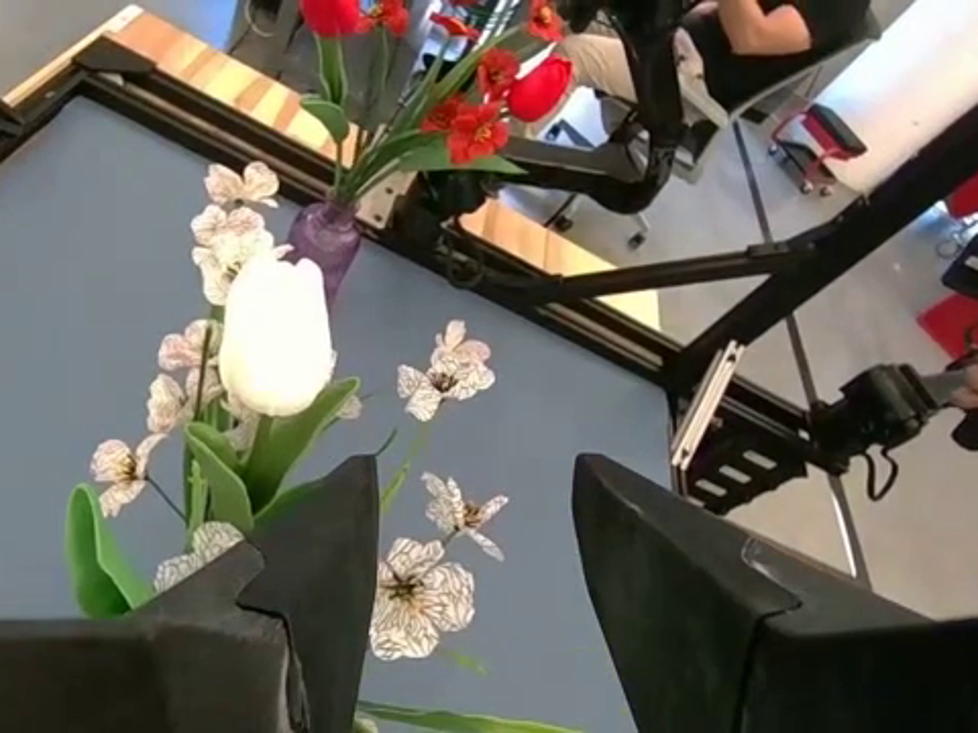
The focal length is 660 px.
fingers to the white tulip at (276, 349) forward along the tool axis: 3.2 inches
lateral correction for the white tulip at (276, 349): Left
